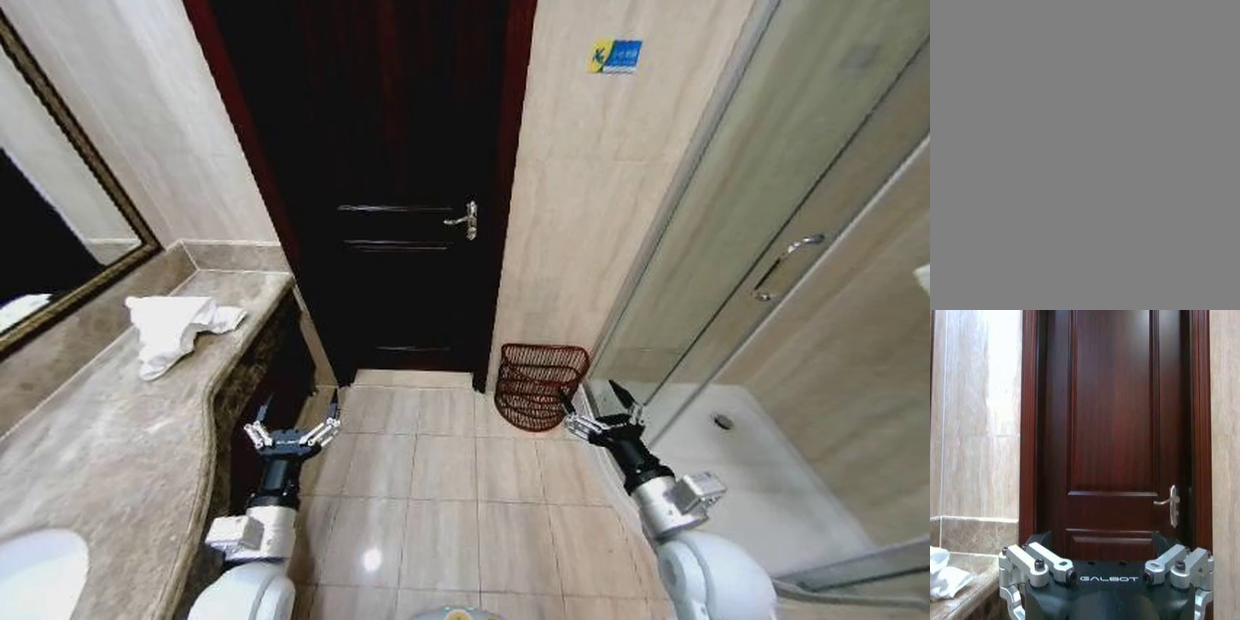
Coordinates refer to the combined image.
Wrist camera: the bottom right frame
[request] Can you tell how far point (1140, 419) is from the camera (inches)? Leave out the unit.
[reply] 38.0
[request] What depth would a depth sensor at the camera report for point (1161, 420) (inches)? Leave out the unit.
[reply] 37.4
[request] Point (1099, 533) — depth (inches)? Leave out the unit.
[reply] 38.0
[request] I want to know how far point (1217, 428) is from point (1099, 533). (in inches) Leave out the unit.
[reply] 23.4
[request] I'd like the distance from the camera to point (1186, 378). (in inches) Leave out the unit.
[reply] 35.8
